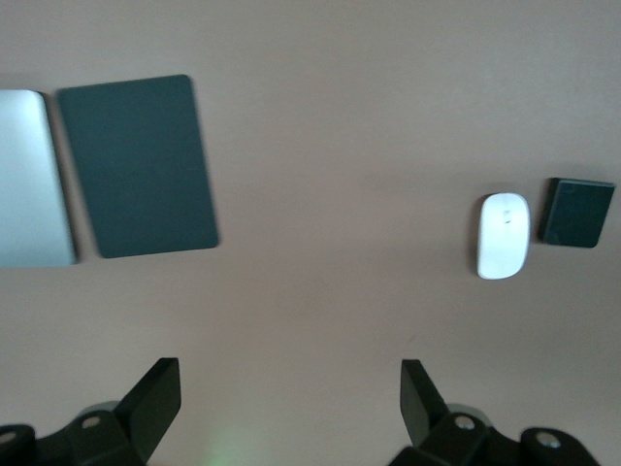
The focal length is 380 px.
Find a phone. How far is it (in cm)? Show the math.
Position in the image: (577, 211)
Endpoints: (569, 245), (582, 180)
Size in pixels = sqrt((582 - 569)^2 + (245 - 180)^2) = 66 px
Actual size: about 8.3 cm
Distance from the camera = focal length * actual size / size in pixels = 380 * 8.3 / 66 = 47.8 cm
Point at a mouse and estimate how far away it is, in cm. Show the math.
Position in the image: (504, 249)
Endpoints: (502, 277), (505, 193)
Size in pixels = sqrt((505 - 502)^2 + (277 - 193)^2) = 84 px
Actual size: about 10.9 cm
Distance from the camera = focal length * actual size / size in pixels = 380 * 10.9 / 84 = 49.3 cm
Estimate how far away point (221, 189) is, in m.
0.463
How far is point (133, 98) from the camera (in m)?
0.432
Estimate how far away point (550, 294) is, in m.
0.510
